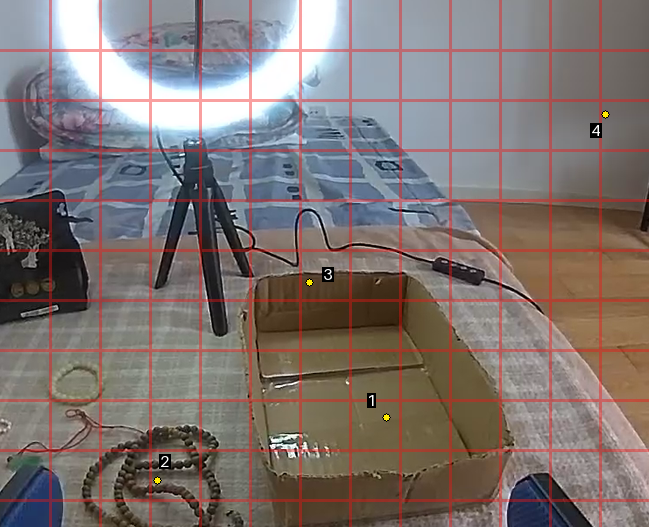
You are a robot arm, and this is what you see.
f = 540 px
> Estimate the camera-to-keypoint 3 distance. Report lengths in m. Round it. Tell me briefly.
Looks like 0.54 m.
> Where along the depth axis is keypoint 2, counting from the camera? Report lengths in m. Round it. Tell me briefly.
Approximately 0.37 m.
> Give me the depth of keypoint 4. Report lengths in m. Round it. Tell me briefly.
Roughly 1.89 m.
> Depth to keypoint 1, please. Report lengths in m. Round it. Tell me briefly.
Its depth is about 0.44 m.
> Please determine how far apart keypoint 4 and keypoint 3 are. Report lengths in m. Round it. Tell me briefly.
Approximately 1.88 m.
